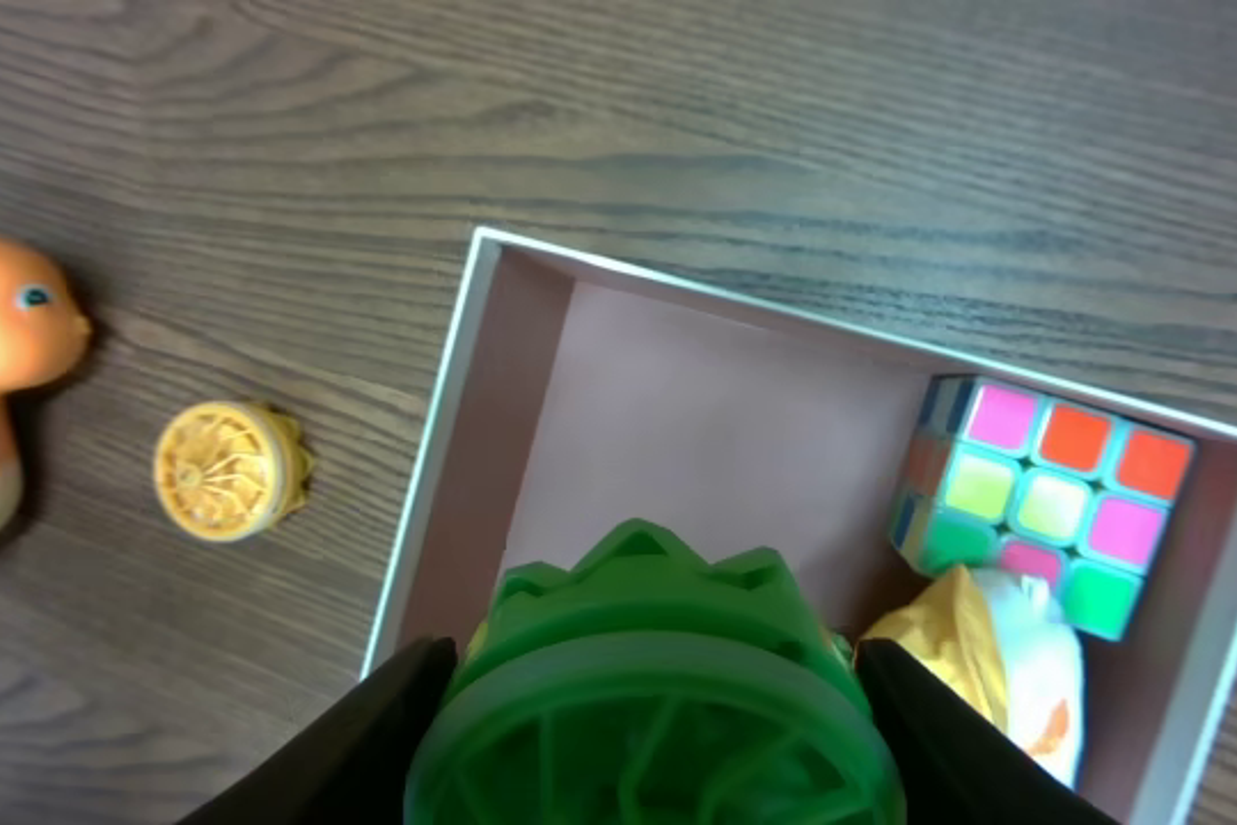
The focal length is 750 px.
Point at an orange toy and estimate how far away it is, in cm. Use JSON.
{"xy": [3, 324], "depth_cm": 26.0}
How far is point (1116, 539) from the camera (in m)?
0.191
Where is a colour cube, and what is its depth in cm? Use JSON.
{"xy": [1043, 480], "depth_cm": 19.4}
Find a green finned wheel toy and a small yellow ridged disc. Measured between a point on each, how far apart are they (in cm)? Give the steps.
Green finned wheel toy: at (656, 702), depth: about 7.1 cm
Small yellow ridged disc: at (232, 461), depth: about 27.0 cm
Gap across the image: about 15.2 cm
Depth gap = 27.0 - 7.1 = 19.9 cm
Total distance = sqrt(gap across the image^2 + depth gap^2) = sqrt(15.2^2 + 19.9^2) = 25.0 cm
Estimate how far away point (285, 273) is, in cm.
29.0
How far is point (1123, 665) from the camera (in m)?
0.193
